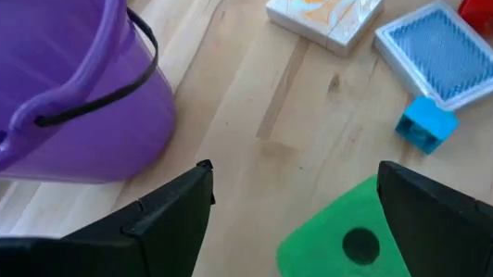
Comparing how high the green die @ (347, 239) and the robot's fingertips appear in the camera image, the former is lower.
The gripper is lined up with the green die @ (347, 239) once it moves 0.03 meters to the right and 0.05 meters down.
